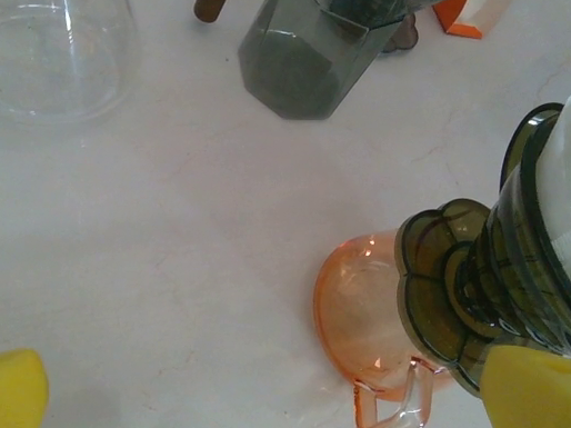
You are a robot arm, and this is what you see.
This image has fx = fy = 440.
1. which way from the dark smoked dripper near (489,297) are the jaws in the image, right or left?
Left.
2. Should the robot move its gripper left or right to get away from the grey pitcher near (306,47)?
Left.
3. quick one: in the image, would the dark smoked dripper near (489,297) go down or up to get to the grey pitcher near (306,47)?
Up.
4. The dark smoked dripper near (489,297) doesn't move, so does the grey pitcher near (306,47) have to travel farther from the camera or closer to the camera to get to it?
Closer.
